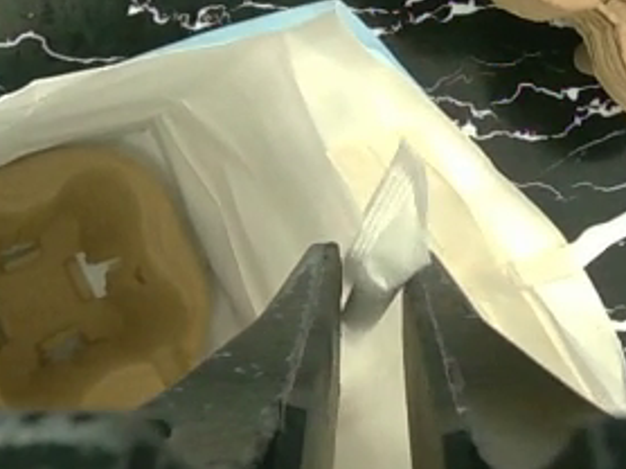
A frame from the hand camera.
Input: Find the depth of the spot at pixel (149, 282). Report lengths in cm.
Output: approx. 38.6 cm
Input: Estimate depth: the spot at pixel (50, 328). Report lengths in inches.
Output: approx. 15.2 in
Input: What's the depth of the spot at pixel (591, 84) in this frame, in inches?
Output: approx. 18.9 in
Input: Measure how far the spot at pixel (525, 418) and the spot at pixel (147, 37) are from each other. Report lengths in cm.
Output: approx. 35.9 cm
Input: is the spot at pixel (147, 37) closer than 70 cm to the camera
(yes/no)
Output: yes
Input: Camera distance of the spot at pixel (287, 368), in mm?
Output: approx. 95 mm
